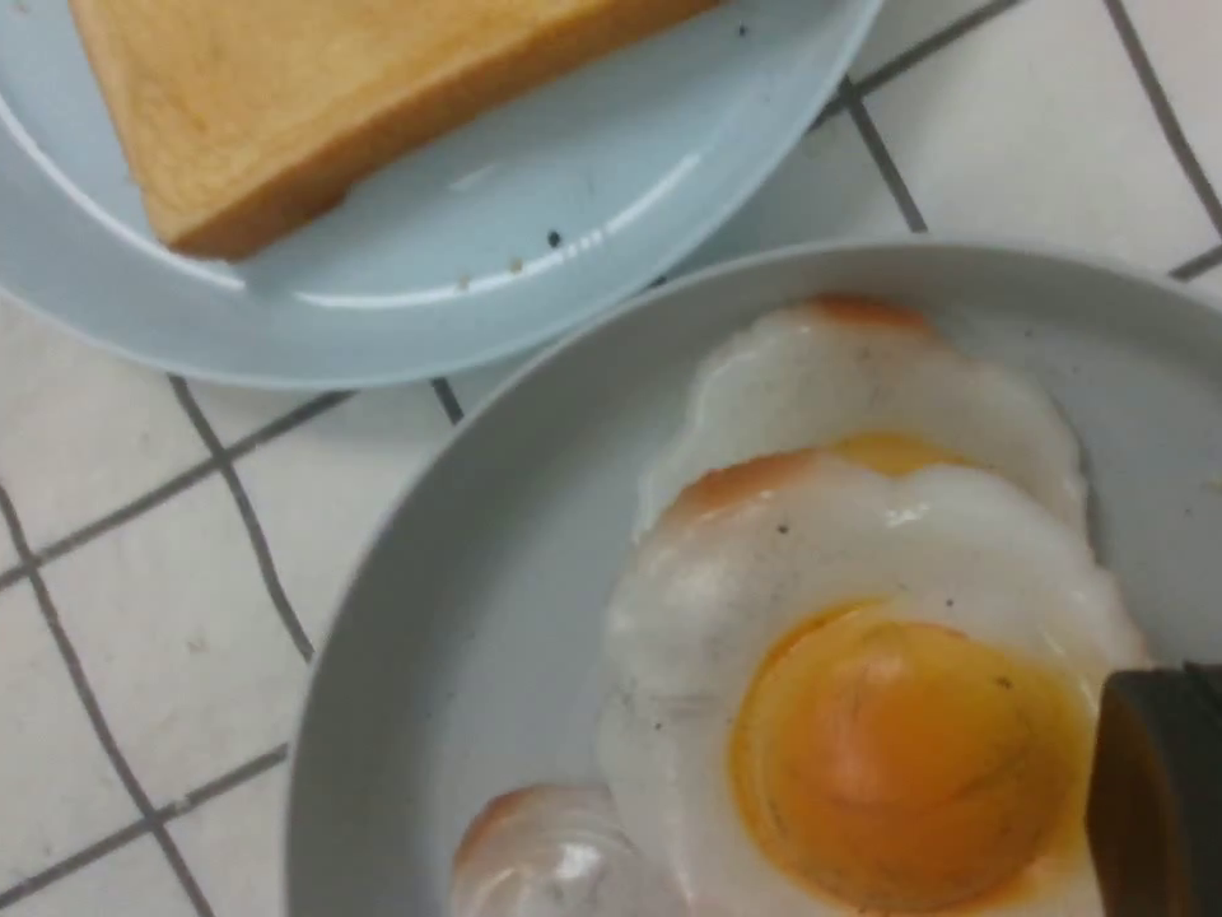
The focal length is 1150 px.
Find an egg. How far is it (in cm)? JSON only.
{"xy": [836, 377], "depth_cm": 17.4}
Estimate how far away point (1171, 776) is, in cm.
9.2
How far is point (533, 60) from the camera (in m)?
0.174
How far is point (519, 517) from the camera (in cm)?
18.6
